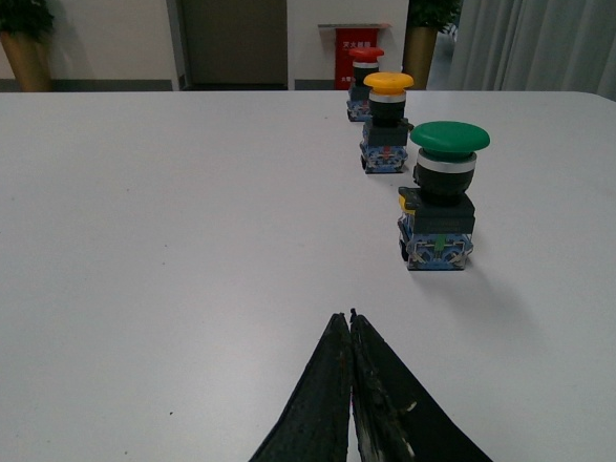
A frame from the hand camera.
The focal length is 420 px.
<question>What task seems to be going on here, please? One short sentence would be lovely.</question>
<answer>The gripper seems to be getting ready to press one of the coloured buttons.</answer>
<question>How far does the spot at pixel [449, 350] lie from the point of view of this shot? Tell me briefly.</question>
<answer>Somewhere near 0.195 metres.</answer>
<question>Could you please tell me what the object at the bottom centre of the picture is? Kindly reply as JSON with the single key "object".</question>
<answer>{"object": "dark gripper"}</answer>
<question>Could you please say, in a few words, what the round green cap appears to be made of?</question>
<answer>Smooth plastic</answer>
